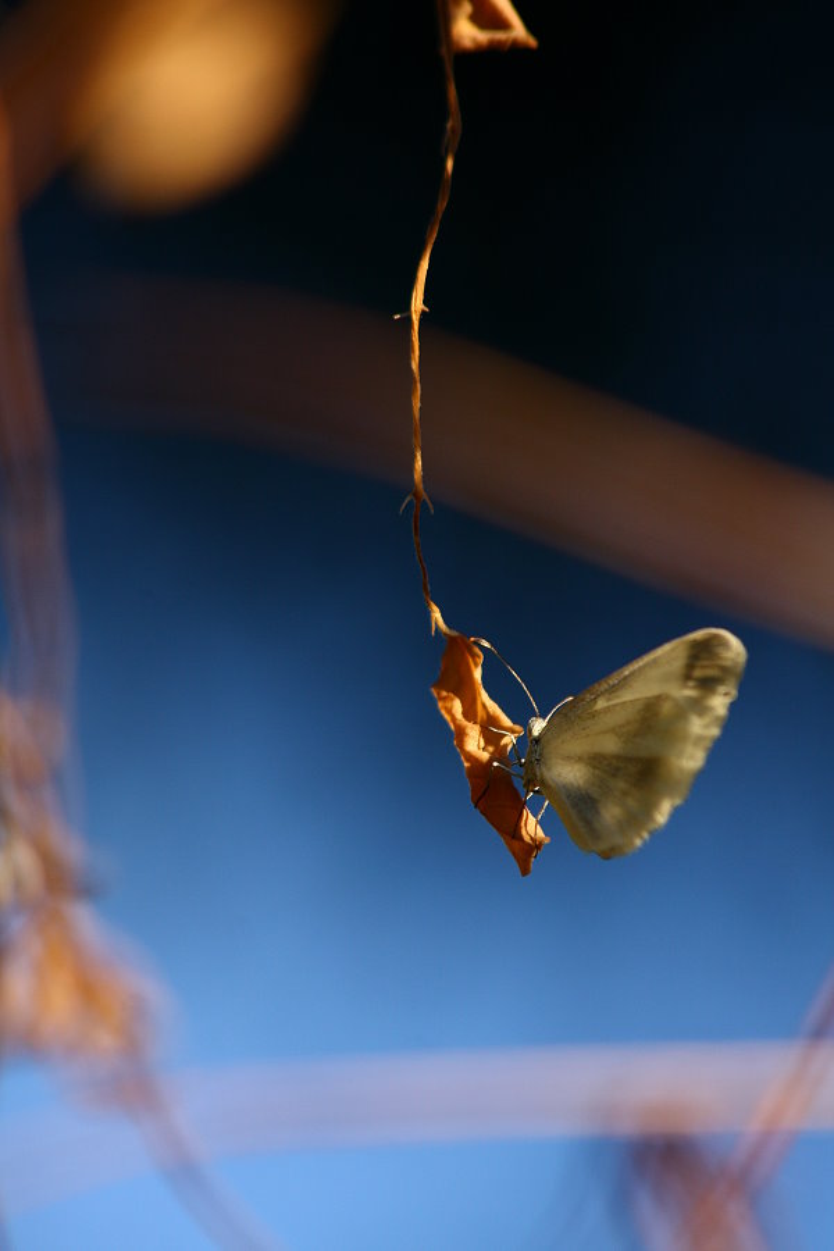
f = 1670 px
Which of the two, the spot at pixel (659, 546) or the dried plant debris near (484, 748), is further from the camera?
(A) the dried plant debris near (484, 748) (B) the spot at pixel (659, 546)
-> B
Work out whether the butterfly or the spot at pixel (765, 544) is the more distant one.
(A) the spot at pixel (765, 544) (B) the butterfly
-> A
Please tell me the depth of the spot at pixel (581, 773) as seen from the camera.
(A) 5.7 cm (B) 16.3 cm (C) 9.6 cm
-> B
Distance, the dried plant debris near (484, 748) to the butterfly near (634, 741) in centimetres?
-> 1.7 cm.
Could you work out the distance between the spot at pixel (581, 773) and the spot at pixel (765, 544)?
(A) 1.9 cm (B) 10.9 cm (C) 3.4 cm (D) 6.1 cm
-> C
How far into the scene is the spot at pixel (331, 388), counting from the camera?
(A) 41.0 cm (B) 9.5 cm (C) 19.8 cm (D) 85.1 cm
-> C
